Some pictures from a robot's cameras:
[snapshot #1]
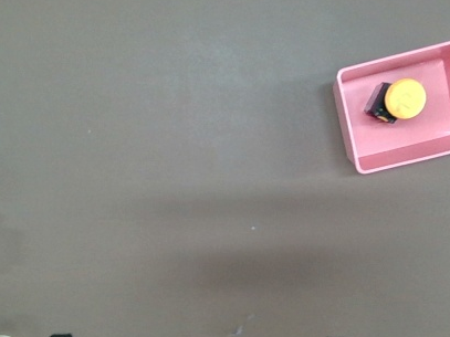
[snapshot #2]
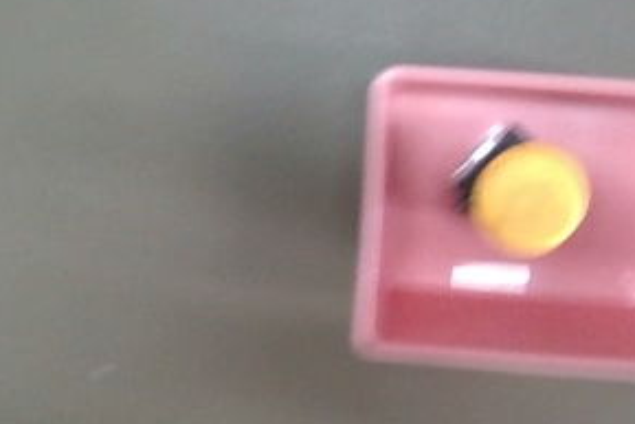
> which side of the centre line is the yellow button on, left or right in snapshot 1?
Right.
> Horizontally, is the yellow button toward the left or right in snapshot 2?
Right.
